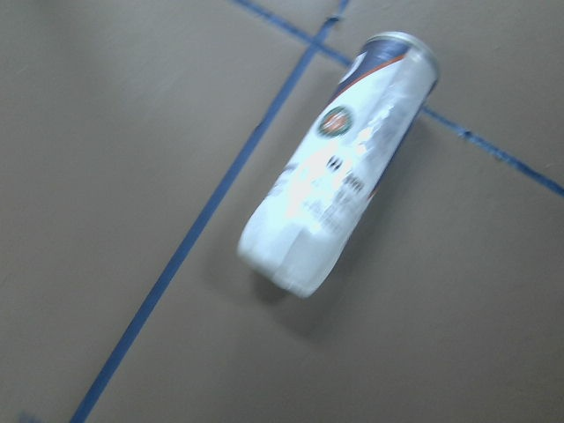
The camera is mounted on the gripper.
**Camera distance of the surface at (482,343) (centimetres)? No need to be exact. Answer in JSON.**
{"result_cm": 36}

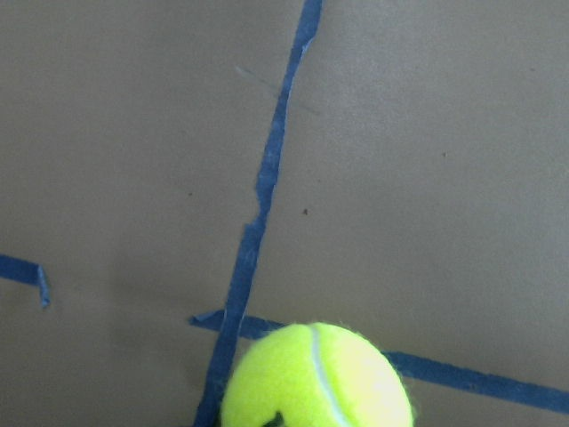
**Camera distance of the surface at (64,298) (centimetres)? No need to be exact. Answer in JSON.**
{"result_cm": 19}

